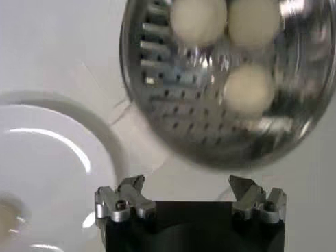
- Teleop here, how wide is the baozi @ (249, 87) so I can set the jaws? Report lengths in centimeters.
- Approximately 7.1 cm
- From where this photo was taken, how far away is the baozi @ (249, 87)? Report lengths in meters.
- Approximately 0.313 m
